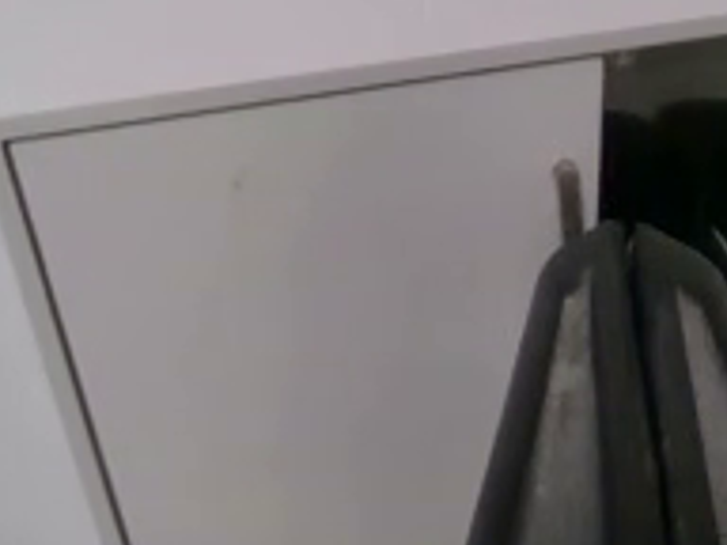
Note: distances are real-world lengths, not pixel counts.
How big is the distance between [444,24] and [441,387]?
173 mm

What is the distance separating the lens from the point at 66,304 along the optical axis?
19.78 inches

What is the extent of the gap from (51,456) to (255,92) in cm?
49.6

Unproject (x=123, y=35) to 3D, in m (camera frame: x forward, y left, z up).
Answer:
(0.496, 0.089, 0.090)

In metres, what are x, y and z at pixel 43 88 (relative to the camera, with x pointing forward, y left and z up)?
(0.464, 0.111, 0.065)

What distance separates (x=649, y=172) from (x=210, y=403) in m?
0.32

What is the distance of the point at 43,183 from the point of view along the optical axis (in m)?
0.47

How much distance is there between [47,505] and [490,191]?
0.53 m

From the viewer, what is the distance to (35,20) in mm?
514

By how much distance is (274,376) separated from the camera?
548mm

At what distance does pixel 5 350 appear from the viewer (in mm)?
834

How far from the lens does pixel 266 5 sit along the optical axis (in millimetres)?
512

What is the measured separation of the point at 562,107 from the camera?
50.0 centimetres

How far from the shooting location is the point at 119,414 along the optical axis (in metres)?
0.54

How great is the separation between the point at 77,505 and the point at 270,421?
41.2 cm

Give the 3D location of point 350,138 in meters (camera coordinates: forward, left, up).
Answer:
(0.487, 0.003, 0.051)

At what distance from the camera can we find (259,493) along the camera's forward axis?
0.59m
